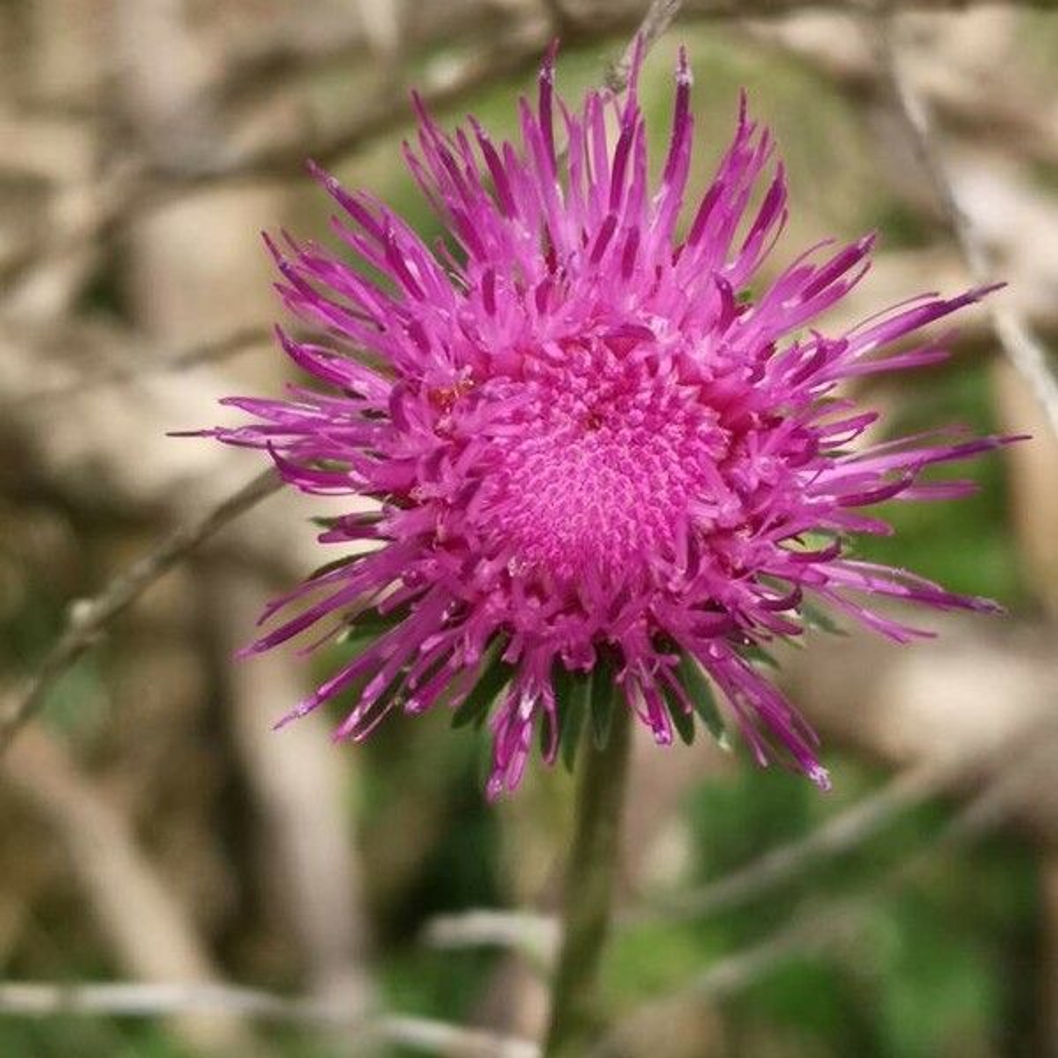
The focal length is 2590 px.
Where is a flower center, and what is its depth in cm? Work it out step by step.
Position in the image: (598, 461)
Endpoints: (533, 573), (656, 348)
Size in the image = √((656 − 533)² + (573 − 348)²) = 256 px
True size ≈ 1.5 cm
Depth = focal length × true size ÷ size in the image = 2590 × 1.5 ÷ 256 = 15.2 cm
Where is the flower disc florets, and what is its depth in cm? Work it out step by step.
Position in the image: (588, 436)
Endpoints: (318, 171), (826, 780)
Size in the image = √((826 − 318)² + (780 − 171)²) = 793 px
True size ≈ 4.7 cm
Depth = focal length × true size ÷ size in the image = 2590 × 4.7 ÷ 793 = 15.4 cm
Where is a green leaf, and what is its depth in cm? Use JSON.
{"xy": [602, 697], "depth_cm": 15.5}
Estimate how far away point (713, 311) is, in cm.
15.5
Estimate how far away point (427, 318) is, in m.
0.15
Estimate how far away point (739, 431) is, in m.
0.15
